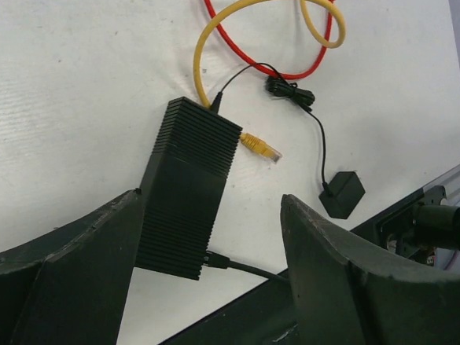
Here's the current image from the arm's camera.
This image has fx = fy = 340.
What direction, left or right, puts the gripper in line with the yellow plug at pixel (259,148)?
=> right
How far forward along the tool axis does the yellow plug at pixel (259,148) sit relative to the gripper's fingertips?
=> 145 millimeters
